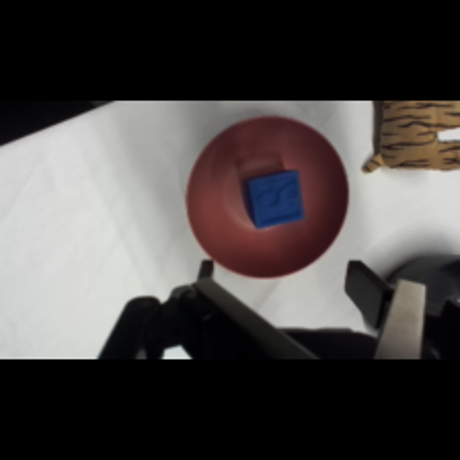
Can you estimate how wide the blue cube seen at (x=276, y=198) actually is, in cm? 5.9 cm
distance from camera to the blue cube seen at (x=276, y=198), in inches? 10.8 in
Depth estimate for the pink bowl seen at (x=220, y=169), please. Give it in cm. 30.5 cm
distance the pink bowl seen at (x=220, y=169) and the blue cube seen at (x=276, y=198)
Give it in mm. 80 mm
